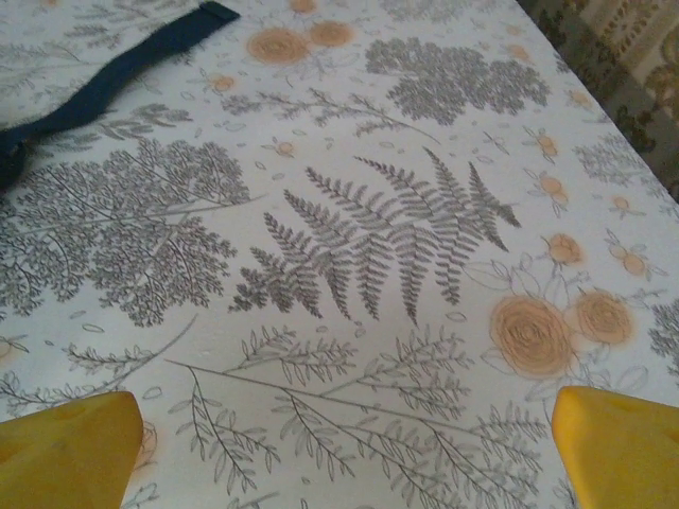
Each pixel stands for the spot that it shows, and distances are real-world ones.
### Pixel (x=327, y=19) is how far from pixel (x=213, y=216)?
0.19 meters.

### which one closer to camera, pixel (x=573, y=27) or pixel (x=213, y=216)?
Pixel (x=213, y=216).

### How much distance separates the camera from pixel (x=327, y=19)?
0.30 meters.

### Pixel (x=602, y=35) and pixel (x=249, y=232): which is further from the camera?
Pixel (x=602, y=35).

